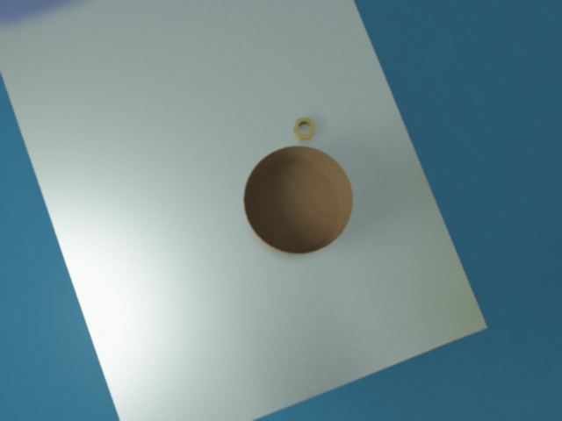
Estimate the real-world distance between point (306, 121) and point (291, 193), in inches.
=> 5
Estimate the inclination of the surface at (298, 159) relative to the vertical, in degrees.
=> 11
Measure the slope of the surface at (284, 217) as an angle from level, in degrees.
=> 0
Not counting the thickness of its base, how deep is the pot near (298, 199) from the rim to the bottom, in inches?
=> 4
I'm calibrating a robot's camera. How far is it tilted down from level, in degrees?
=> 84
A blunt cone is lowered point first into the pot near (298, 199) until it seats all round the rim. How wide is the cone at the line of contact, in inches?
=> 7
